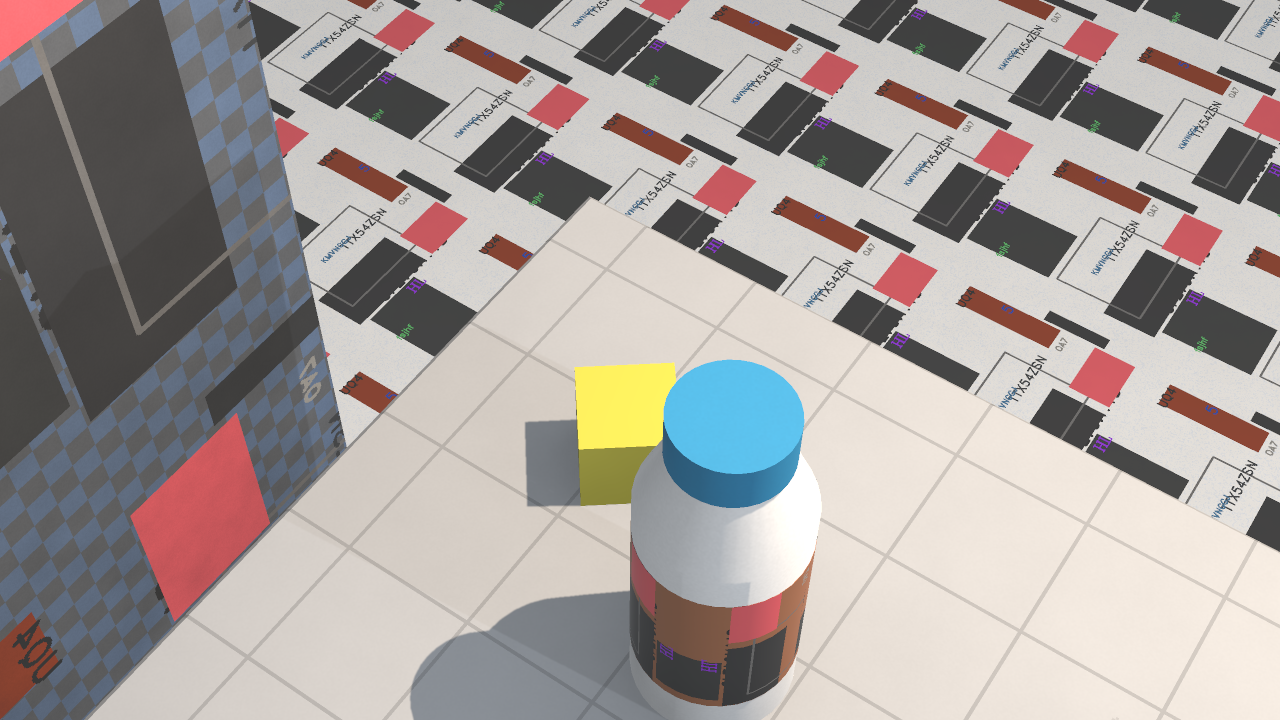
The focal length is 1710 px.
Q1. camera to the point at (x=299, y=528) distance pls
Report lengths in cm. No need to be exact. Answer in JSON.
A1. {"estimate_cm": 47}

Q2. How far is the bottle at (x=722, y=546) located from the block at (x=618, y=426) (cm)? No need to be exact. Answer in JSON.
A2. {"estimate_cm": 9}

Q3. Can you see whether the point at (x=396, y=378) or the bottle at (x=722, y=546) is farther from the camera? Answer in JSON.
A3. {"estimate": "point at (x=396, y=378)"}

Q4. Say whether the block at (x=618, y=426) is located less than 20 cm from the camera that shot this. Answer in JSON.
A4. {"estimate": false}

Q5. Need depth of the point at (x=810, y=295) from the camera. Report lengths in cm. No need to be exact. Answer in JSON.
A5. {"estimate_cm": 173}

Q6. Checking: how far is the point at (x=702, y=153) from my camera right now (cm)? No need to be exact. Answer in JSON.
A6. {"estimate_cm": 185}

